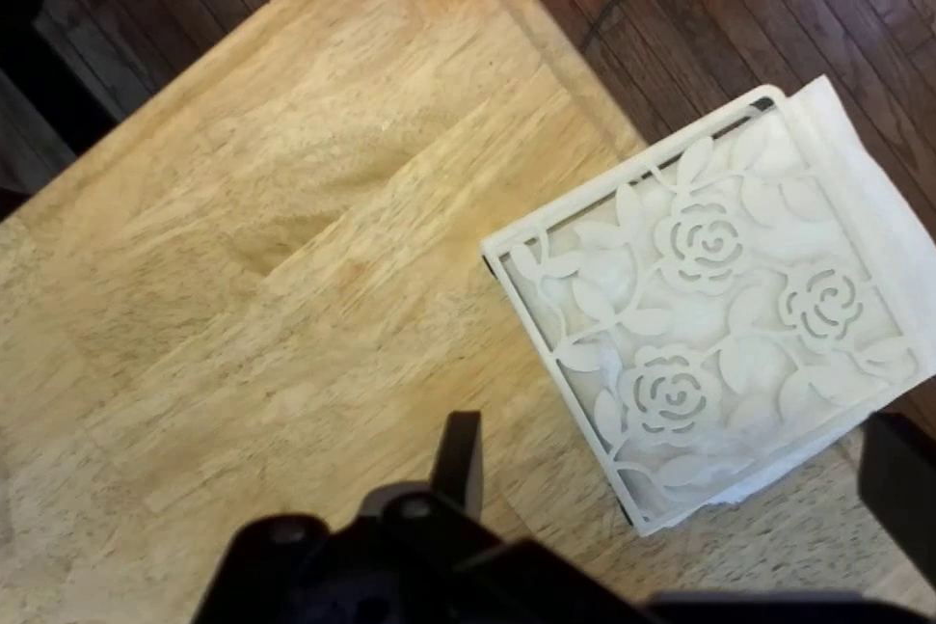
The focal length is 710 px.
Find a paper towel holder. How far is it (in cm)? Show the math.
Location: (710, 326)
Edges: (634, 157), (797, 449)
Apparent size = √((797 - 634)² + (449 - 157)²) = 334 px
Actual size ≈ 15.6 cm
Distance from the camera = focal length × actual size / apparent size = 710 × 15.6 / 334 = 33.2 cm
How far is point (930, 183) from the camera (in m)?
1.298
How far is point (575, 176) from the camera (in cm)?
36.2
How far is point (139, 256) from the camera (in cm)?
36.7
